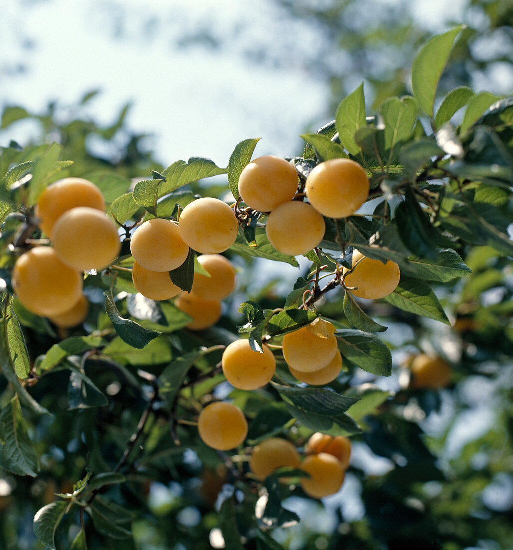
The mirabelle plum at <45, 282> is approximately 0.027 metres in width.
The distance from the green leaf at <431, 68> to the mirabelle plum at <45, 282> is 0.173 metres.
From the viewpoint of this photo, the mirabelle plum at <45, 282> is 0.249 metres away.
